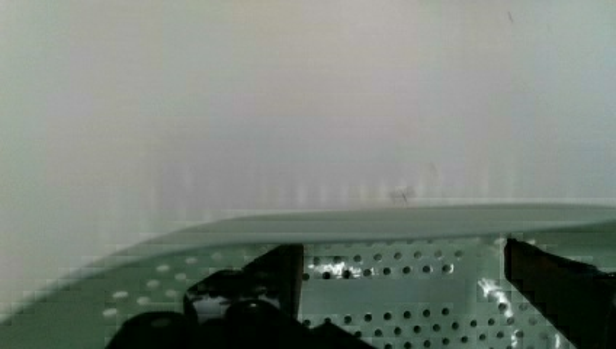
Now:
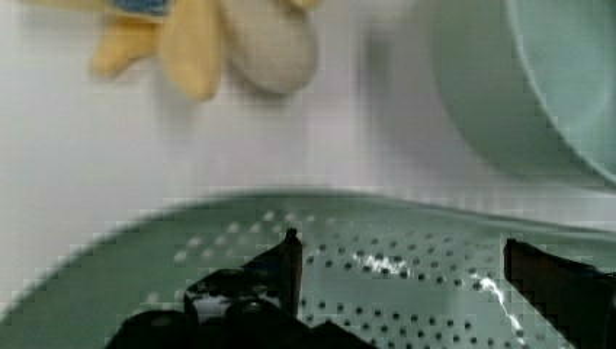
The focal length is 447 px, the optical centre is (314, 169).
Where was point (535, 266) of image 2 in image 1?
on the gripper
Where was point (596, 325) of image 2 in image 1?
on the gripper
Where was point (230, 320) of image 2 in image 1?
on the gripper
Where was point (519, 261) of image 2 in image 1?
on the gripper
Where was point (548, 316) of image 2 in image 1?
on the gripper
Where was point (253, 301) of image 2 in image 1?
on the gripper
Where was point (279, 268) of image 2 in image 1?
on the gripper
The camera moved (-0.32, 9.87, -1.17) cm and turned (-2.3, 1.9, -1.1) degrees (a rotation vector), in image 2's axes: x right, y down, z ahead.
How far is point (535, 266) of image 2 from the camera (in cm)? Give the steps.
In image 1: it moves with the camera, so can't triangulate
Depth by eye ~ 15.0 cm
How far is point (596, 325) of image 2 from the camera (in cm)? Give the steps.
In image 1: it moves with the camera, so can't triangulate
Depth by eye ~ 11.8 cm
